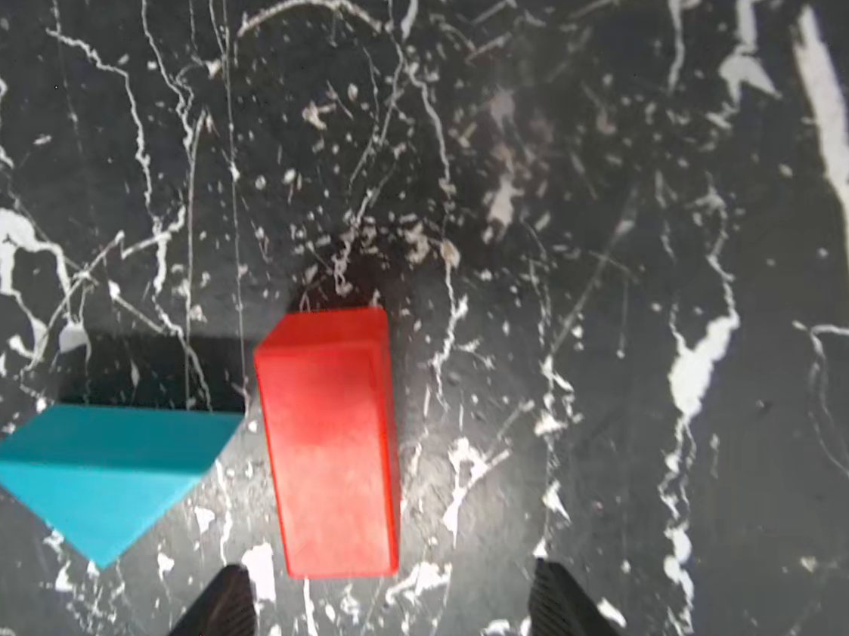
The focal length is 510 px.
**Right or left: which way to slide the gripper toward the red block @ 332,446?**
Left

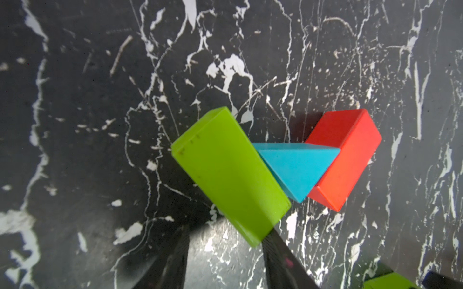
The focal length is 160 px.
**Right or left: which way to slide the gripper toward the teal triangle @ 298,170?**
Right

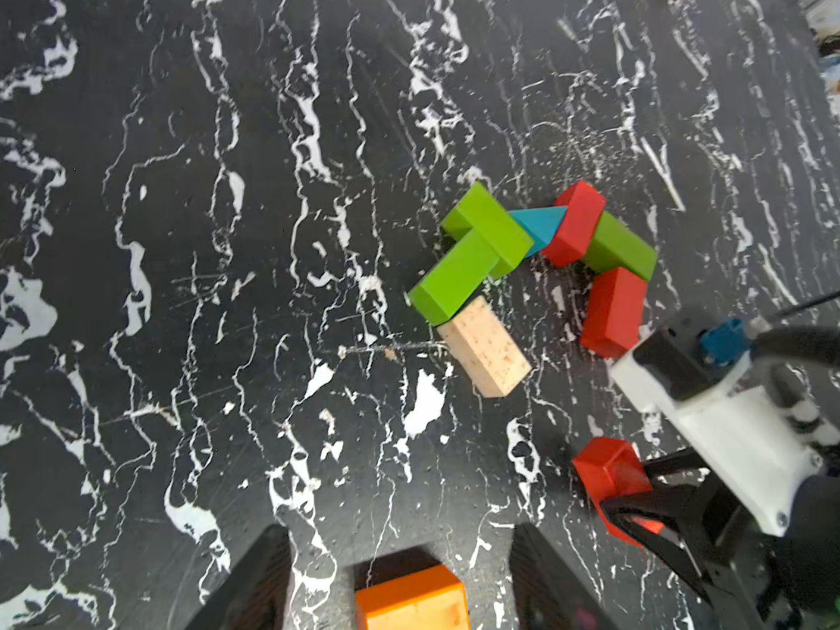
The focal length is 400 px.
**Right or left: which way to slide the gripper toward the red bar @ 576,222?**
Right

